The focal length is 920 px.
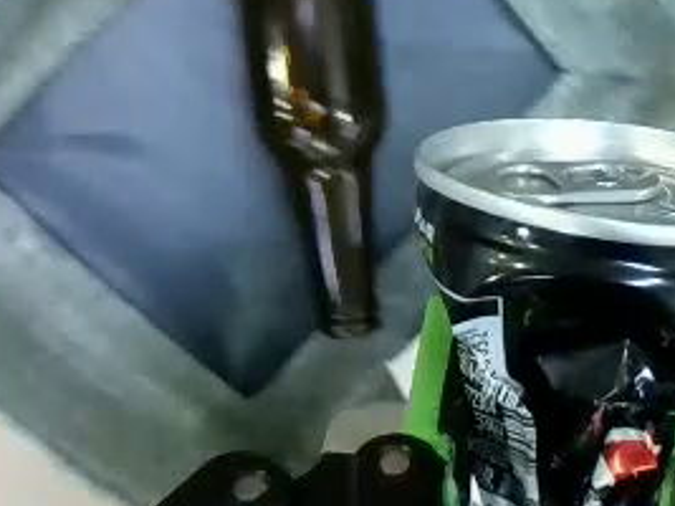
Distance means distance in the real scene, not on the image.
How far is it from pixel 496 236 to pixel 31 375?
28.4 cm

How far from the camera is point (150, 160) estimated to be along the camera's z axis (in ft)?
1.285

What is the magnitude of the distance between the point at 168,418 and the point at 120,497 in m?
0.072

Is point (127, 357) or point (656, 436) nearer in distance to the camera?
point (656, 436)

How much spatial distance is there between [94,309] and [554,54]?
231 millimetres

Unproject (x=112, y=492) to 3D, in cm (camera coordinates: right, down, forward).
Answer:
(-8.6, 9.0, 33.2)

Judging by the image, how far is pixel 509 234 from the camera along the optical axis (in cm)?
11.2

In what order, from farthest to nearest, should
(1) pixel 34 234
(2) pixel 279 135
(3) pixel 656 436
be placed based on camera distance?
1. (1) pixel 34 234
2. (2) pixel 279 135
3. (3) pixel 656 436

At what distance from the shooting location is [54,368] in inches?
14.61

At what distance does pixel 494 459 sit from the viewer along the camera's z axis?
0.121 m

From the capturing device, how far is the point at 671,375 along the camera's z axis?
115mm

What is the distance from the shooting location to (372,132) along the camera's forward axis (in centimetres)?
35.3

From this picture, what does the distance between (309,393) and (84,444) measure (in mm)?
110

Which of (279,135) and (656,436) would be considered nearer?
(656,436)

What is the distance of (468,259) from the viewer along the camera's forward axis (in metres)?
0.119

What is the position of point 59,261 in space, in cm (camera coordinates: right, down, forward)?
(-12.4, 0.6, 39.6)

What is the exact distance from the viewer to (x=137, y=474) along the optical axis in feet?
1.165
